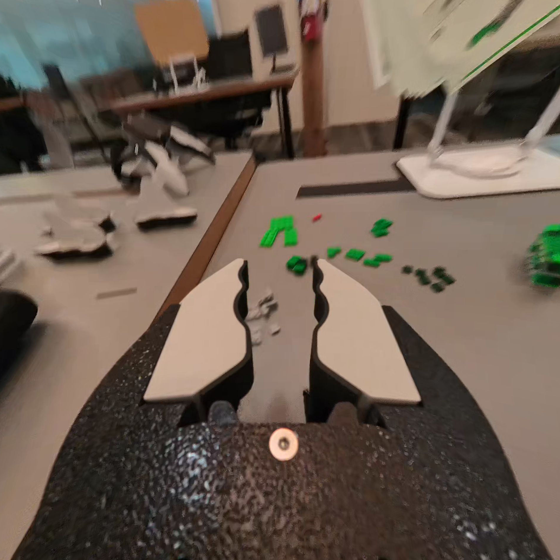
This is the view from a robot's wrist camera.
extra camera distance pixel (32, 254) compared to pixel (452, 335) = 12 centimeters
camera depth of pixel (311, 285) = 25 centimeters
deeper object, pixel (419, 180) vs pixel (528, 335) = pixel (419, 180)
